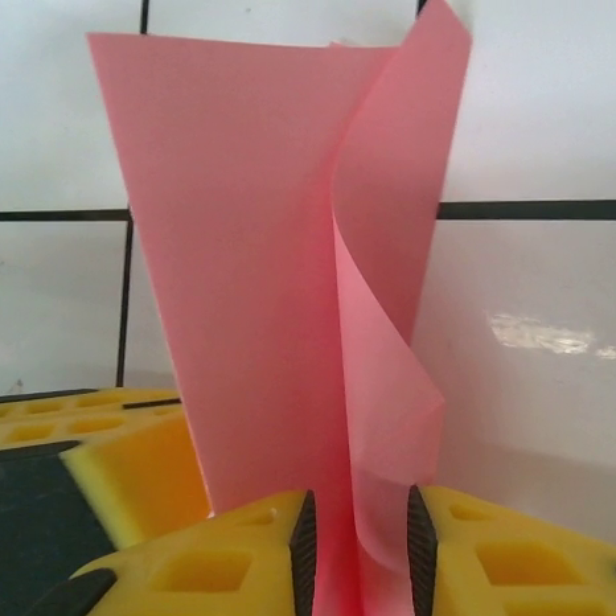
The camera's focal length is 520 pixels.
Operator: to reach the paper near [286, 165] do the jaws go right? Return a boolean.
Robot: False
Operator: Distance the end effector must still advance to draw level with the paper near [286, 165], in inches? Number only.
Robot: 1.4
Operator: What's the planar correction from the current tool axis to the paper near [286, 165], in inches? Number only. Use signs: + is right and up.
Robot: [-0.6, 2.2]
